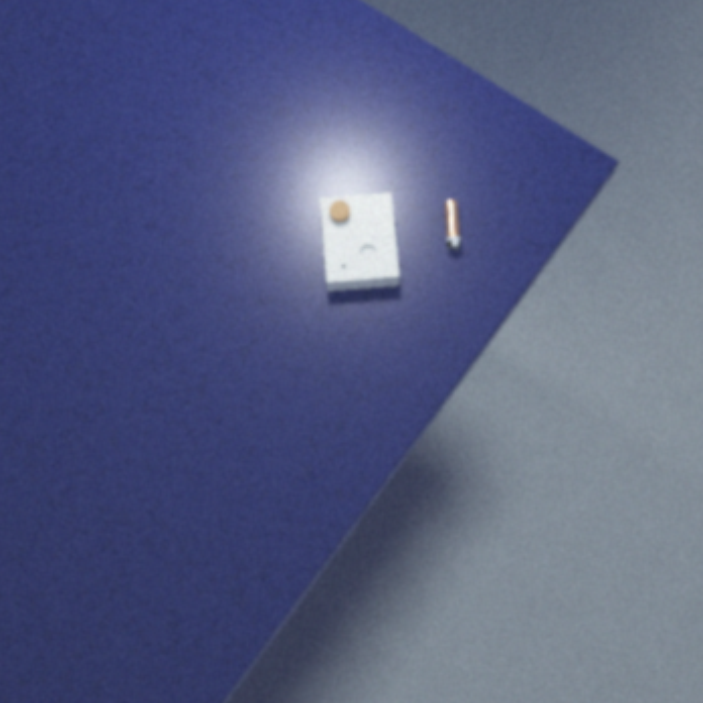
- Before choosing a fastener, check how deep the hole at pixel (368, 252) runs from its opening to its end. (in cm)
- Roughly 0.4 cm.
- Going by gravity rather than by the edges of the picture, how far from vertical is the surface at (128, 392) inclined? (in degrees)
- Roughly 90 deg.
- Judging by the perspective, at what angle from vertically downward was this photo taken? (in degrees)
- Roughly 18 deg.
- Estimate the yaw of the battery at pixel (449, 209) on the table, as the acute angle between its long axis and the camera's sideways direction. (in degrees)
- Roughly 88 deg.
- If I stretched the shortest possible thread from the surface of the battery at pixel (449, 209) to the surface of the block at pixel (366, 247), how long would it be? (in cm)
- Roughly 5.1 cm.
